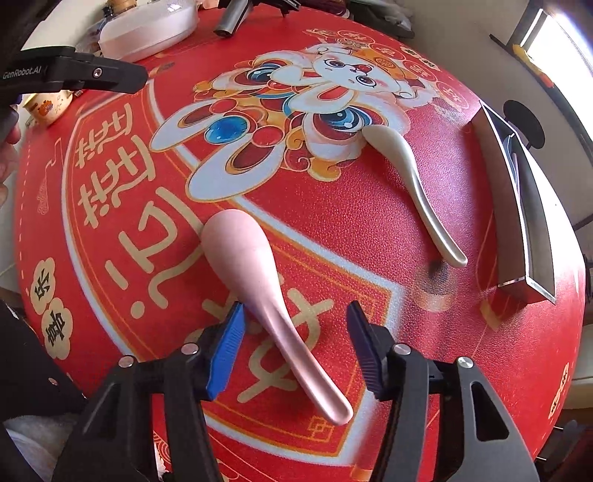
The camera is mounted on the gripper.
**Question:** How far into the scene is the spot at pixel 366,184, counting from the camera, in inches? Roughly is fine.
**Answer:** ~7 in

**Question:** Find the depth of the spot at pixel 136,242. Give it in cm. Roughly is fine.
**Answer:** ~13 cm

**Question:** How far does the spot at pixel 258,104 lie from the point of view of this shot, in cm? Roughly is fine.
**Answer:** ~19 cm

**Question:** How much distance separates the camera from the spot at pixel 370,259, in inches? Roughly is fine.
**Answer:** ~6 in

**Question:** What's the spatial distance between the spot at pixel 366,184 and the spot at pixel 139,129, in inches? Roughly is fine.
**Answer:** ~9 in

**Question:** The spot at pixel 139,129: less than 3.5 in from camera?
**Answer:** No

